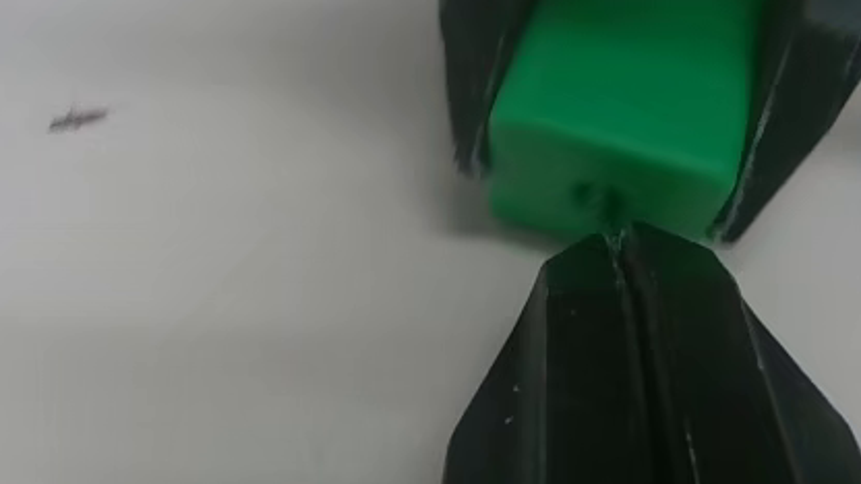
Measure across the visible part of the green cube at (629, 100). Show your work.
Physical span ~ 2.7 cm
Endpoints: (508, 74), (745, 125)
Span in pixels = sqrt((745 - 508)**2 + (125 - 74)**2) = 242 px
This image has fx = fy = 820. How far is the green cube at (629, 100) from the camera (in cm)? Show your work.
Depth = focal length * physical span / span in pixels = 820 * 2.7 / 242 = 9.1 cm
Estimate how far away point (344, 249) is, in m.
0.108
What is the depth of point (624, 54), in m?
0.095
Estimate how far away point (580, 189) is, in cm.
9.8
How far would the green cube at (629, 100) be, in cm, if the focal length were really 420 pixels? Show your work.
Depth = focal length * physical span / span in pixels = 420 * 2.7 / 242 = 4.7 cm
